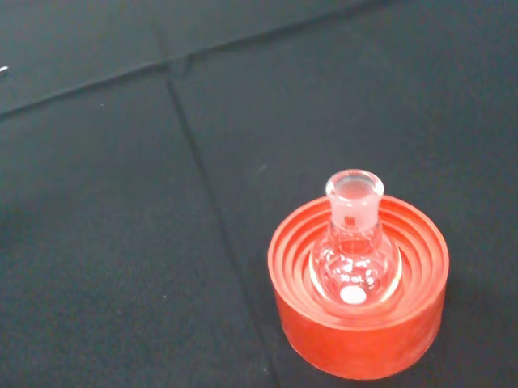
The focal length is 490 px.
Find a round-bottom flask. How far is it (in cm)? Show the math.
Position in the image: (354, 260)
Opposite edges: (355, 170), (355, 305)
Apparent size = 305 − 170 = 135 px
Actual size ≈ 6.8 cm
Depth = focal length × actual size ÷ apparent size = 490 × 6.8 ÷ 135 = 24.7 cm
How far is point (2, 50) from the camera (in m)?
0.62
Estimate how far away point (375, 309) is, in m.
0.25
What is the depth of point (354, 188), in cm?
23.4
